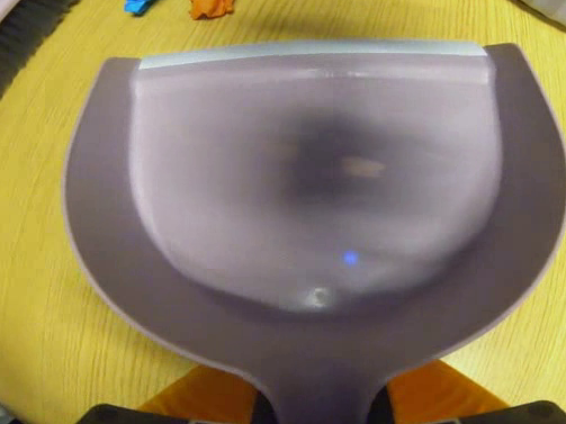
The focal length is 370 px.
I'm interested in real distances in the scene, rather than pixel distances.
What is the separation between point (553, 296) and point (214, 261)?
0.519 feet

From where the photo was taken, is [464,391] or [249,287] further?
[249,287]

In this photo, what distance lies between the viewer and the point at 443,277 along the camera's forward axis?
0.450 ft

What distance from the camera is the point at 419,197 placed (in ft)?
0.482

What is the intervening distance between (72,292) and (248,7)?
0.691 feet

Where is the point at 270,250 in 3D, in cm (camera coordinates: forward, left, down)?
(15.3, 0.5, 1.9)

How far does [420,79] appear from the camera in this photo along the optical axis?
0.151m

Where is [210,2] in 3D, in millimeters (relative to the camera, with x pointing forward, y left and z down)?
(179, 47, -140)

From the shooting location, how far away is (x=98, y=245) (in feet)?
0.419

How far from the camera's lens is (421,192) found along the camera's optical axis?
0.483 feet

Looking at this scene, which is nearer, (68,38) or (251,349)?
(251,349)

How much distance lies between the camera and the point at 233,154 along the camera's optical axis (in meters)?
0.162

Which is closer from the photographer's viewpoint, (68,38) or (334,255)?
(334,255)

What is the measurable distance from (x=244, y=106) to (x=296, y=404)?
0.143m

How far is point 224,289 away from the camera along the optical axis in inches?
5.97

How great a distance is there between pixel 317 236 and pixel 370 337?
0.173ft

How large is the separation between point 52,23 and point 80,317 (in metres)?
0.246

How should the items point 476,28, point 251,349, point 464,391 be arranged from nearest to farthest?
point 464,391, point 251,349, point 476,28

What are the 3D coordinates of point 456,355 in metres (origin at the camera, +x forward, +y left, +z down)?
(0.132, -0.073, 0.073)

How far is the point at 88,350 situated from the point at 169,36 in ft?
0.679

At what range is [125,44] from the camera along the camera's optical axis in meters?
0.193

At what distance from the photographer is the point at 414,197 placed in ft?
0.483

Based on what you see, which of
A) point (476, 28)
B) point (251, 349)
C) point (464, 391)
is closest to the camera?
point (464, 391)
